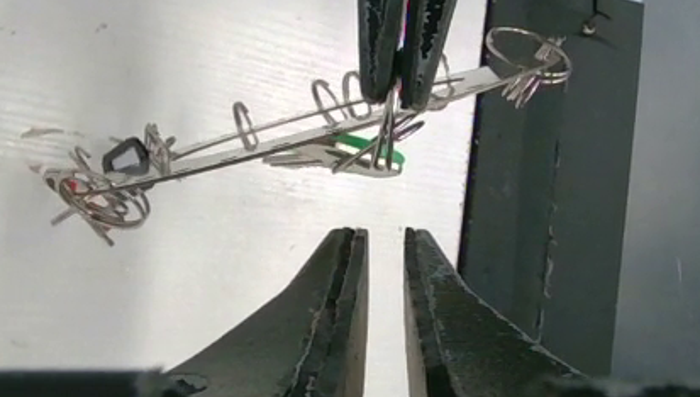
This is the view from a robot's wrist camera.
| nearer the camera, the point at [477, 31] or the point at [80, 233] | The point at [80, 233] |
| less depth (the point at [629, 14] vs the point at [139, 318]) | The point at [139, 318] |
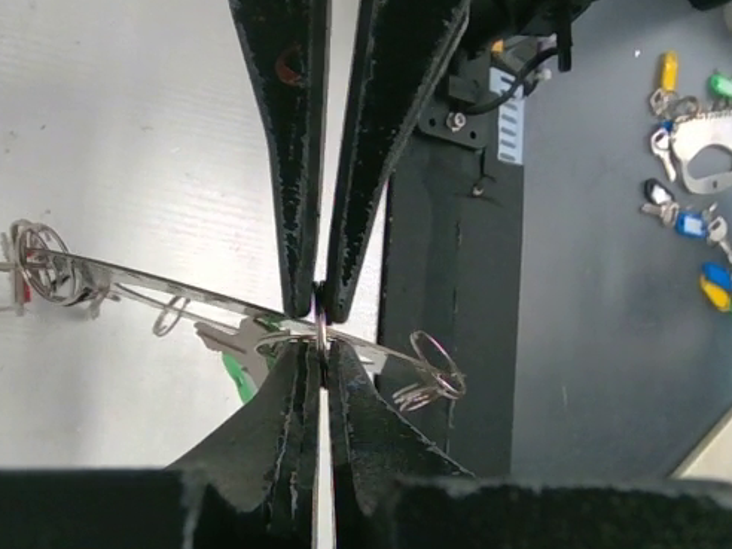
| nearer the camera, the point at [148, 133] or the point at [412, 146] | The point at [148, 133] |
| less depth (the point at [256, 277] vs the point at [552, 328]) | The point at [256, 277] |
